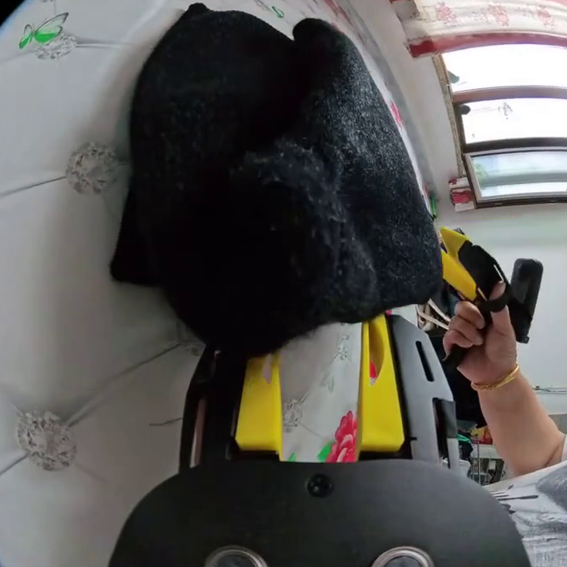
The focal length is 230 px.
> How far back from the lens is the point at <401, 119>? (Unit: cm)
Depth: 112.1 centimeters.
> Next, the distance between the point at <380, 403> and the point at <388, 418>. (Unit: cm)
0.6 centimeters
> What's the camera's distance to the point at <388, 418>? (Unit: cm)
Depth: 6.0 centimeters.
